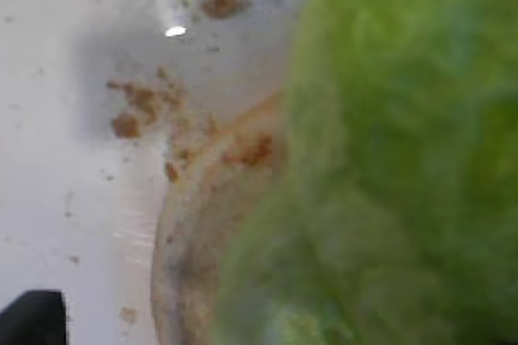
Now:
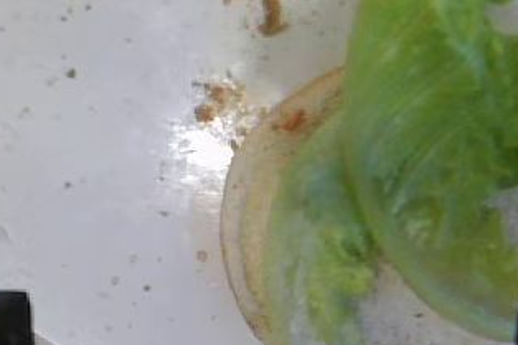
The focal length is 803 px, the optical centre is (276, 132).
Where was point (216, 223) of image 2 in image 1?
[147, 278]
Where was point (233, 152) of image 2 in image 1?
[169, 182]
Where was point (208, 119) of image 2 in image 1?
[132, 135]
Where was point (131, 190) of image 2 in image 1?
[26, 229]
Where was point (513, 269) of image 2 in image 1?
out of view
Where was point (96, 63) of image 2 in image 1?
out of view
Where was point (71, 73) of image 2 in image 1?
out of view
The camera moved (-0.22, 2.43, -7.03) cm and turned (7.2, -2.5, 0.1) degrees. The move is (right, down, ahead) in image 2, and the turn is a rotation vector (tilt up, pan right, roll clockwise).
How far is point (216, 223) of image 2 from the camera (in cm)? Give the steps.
In image 1: (147, 278)
Lens distortion: small
With the camera's turn undone = (147, 278) rotated by (-7.2, 2.5, -0.1) degrees = (180, 384)
Shift in y = 384 - 223 = 161 px
Pixels from centre = 384 - 132 = 252 px
Depth = (focal length · move down - pixels from centre · move ahead) / shift = (803 · 2.43 - 252 · (-7.03)) / 161 = (1951.29 - (-1771.56)) / 161 = 3722.85 / 161 = 23.1 cm
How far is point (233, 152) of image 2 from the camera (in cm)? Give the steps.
In image 1: (169, 182)
Lens distortion: small
With the camera's turn undone = (169, 182) rotated by (-7.2, 2.5, -0.1) degrees = (203, 284)
Shift in y = 284 - 152 = 132 px
Pixels from centre = 284 - 132 = 152 px
Depth = (focal length · move down - pixels from centre · move ahead) / shift = (803 · 2.43 - 152 · (-7.03)) / 132 = (1951.29 - (-1068.56)) / 132 = 3019.85 / 132 = 22.9 cm
